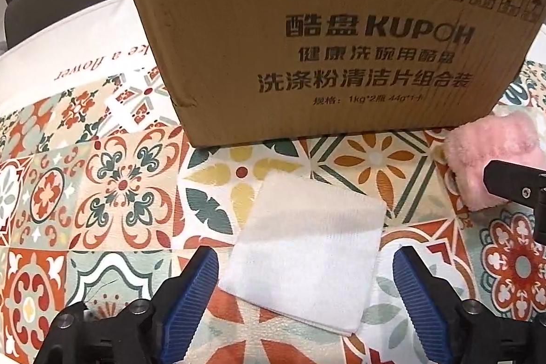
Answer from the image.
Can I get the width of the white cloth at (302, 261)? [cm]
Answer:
About 8 centimeters.
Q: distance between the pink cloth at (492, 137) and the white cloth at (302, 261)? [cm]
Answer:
They're about 13 centimeters apart.
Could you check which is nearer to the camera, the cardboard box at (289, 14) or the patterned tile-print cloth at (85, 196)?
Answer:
The cardboard box is closer to the camera.
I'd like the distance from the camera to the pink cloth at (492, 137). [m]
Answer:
Roughly 0.14 meters.
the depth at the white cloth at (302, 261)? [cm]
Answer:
I'd say 15 centimeters.
